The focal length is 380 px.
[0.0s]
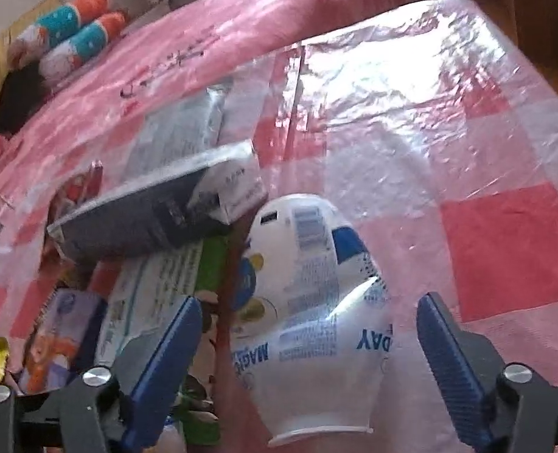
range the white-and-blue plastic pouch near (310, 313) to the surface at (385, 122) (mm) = 131
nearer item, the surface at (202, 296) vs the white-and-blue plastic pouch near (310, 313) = white-and-blue plastic pouch near (310, 313)
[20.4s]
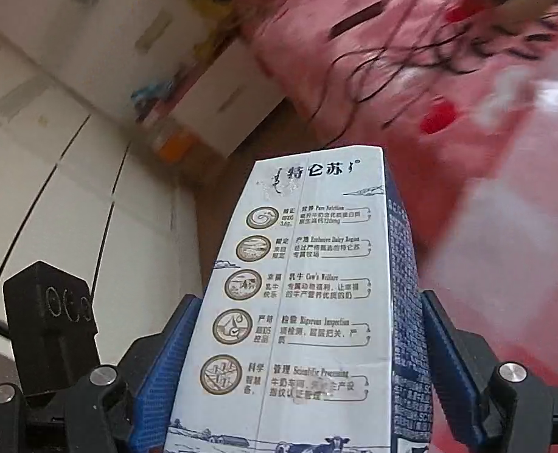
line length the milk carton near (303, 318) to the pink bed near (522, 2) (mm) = 482
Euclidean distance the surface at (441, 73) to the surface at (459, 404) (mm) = 435
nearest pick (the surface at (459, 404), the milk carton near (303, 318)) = surface at (459, 404)
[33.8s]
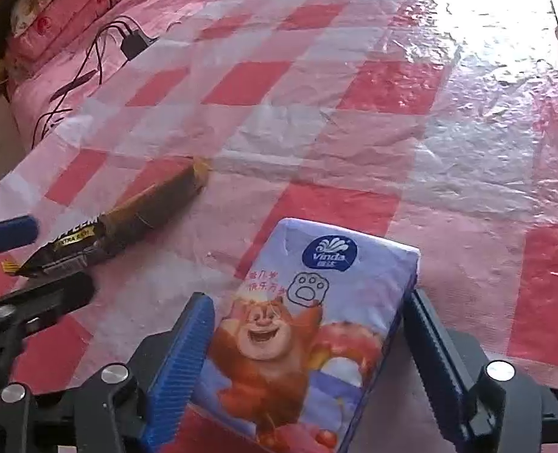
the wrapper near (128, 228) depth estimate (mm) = 190
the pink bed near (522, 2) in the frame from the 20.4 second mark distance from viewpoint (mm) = 330
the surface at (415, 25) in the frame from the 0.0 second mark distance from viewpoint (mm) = 266
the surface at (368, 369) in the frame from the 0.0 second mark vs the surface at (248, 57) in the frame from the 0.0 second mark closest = surface at (368, 369) in the frame from the 0.0 second mark
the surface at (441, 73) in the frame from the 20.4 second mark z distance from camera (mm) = 405
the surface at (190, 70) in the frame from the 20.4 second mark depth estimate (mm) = 1801
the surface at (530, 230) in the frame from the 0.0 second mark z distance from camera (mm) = 124
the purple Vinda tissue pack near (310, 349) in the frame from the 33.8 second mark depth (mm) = 100
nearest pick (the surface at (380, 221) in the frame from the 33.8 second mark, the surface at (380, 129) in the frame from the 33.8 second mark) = surface at (380, 221) in the frame from the 33.8 second mark
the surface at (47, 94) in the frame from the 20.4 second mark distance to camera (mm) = 1653
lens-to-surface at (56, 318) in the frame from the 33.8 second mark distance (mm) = 133
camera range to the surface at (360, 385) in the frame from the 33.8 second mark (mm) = 91
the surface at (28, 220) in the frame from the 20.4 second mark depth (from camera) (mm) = 1072
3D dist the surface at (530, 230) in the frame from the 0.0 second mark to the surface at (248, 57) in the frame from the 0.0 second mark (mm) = 653
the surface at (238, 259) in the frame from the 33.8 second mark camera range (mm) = 164
